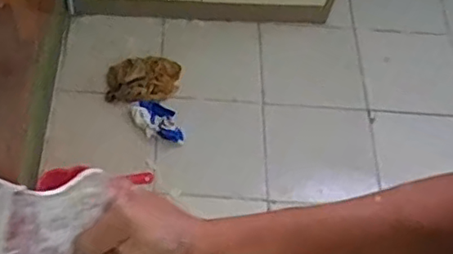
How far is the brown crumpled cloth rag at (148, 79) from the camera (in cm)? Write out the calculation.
Edge pixels: (105, 81), (181, 77)
True span ≈ 21.8 cm
Span in pixels = √((181 - 105)² + (81 - 77)²) = 76 px
Focal length ≈ 600 px
Distance = focal length × true span / span in pixels = 600 × 21.8 / 76 = 172.1 cm
